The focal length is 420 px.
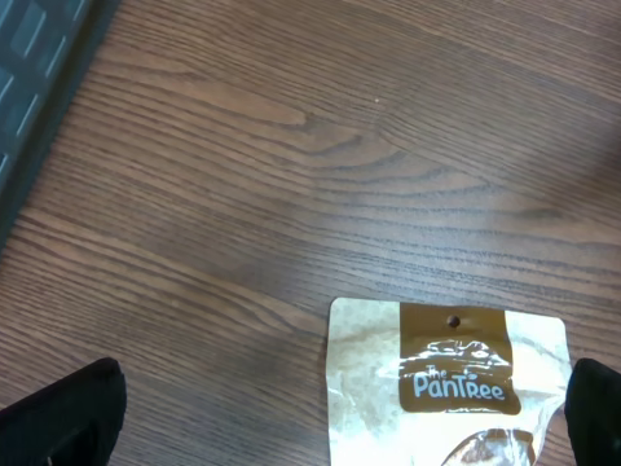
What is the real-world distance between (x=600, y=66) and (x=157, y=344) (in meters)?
0.360

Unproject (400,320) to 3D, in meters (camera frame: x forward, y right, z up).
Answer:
(0.260, 0.056, -0.055)

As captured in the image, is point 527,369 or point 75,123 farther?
point 75,123

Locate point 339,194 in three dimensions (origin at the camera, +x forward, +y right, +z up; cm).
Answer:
(27.8, 2.0, 2.5)

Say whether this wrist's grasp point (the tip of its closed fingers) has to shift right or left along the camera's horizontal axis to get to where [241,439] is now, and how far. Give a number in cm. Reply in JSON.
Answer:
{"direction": "left", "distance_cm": 4.8}

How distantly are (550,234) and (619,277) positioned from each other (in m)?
0.055

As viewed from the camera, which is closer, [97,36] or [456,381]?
[456,381]

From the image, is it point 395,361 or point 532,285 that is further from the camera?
point 532,285

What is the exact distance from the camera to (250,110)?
0.937 ft

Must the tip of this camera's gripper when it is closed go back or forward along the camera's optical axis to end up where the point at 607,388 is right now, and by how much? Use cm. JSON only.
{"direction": "back", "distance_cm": 2.3}

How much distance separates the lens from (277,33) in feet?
0.959

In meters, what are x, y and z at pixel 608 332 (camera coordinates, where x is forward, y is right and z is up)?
(0.266, 0.199, -0.066)

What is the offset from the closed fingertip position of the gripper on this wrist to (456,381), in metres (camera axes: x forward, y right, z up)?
(0.144, 0.079, -0.052)

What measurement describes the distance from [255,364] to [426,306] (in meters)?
0.115

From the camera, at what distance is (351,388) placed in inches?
9.69

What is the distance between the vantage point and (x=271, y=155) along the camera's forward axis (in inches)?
11.08

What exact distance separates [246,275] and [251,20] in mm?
176

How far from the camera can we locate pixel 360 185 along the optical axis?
0.279 metres

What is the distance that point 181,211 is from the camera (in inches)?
10.92

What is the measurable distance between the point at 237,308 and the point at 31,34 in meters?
0.181

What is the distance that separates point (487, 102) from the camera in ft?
0.935

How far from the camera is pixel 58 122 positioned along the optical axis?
280mm

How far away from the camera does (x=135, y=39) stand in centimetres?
29.2

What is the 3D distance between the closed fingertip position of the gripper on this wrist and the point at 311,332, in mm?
175

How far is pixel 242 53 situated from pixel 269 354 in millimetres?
201
